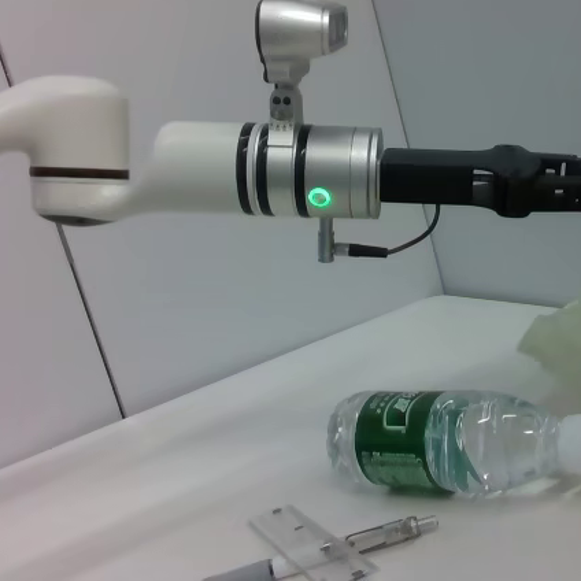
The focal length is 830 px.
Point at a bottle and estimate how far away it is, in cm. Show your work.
Location: (467, 443)
Edges: (467, 391), (467, 493)
Apparent span = 493 - 391 = 102 px
Actual span ≈ 5.9 cm
Distance = focal length · actual span / apparent span = 830 · 5.9 / 102 = 48.0 cm
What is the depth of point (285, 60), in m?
0.499
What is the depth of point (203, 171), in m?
0.510
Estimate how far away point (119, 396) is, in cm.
85.5
